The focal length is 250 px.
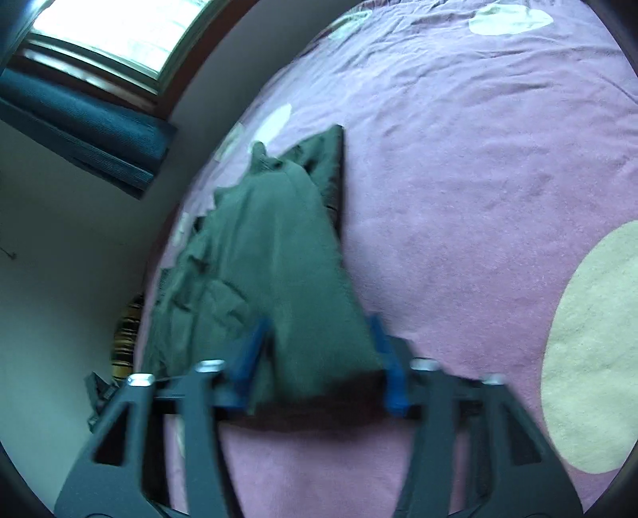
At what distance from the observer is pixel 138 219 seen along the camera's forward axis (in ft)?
2.968

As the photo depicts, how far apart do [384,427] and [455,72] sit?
24.5 centimetres

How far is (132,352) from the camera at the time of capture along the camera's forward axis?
0.626 meters

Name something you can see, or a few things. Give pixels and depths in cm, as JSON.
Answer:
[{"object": "bedspread", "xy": [458, 179], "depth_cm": 12.3}]

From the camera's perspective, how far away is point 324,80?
27.6 centimetres

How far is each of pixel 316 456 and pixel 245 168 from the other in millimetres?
378

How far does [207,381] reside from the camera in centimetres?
6.9

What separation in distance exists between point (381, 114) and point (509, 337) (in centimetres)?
19.3

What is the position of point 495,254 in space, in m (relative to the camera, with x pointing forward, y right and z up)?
(0.095, 0.080, 0.001)

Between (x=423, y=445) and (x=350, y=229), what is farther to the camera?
(x=350, y=229)

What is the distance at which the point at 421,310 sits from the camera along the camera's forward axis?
0.109m

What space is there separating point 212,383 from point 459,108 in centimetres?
20.7

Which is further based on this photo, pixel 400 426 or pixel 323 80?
pixel 323 80

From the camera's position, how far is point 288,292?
121mm

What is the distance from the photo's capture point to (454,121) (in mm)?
130

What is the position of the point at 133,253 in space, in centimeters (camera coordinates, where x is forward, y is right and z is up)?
(107.1, -108.6, 2.4)

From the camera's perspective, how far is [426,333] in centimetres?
10.2
